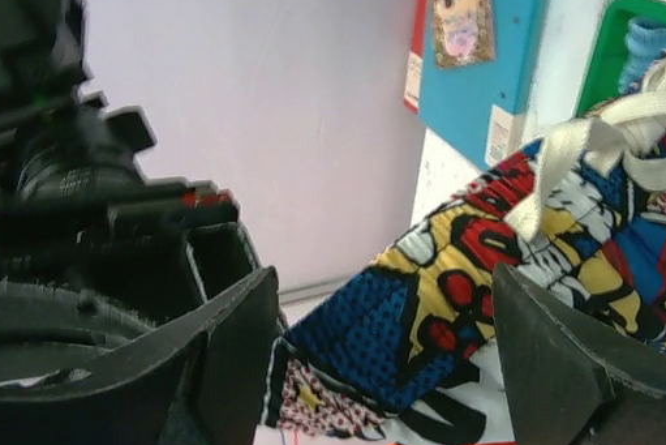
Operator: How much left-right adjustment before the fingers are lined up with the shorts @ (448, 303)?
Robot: 2.0 cm to the right
